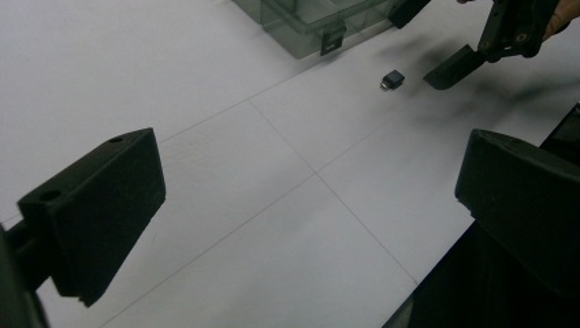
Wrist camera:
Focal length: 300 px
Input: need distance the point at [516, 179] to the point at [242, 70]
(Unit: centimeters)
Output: They're about 25 centimeters apart.
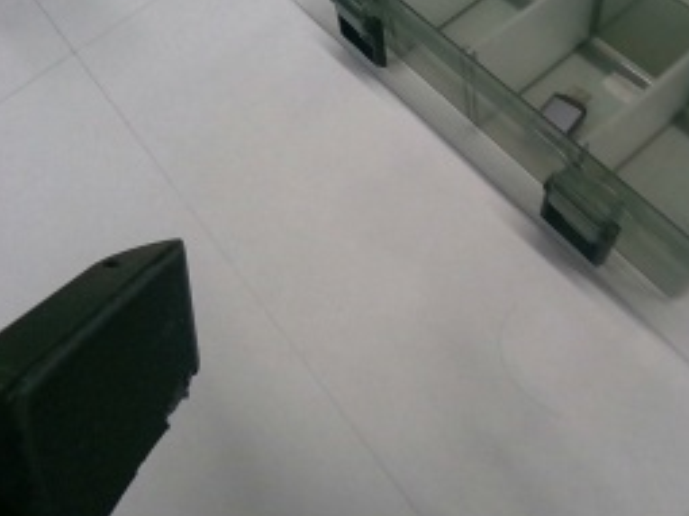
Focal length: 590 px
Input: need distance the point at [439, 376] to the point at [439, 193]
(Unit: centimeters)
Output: They're about 7 centimeters apart.
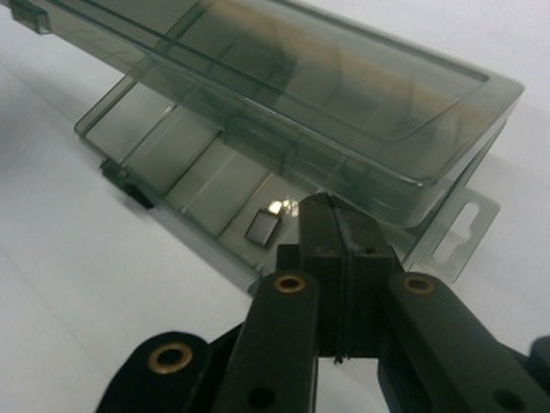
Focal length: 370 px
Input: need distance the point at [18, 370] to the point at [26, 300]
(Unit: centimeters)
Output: They're about 4 centimeters apart.
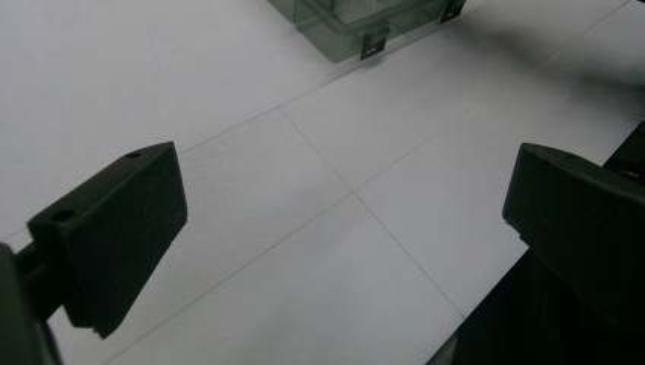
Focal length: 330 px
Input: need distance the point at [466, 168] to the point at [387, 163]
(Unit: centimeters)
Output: They're about 7 centimeters apart.
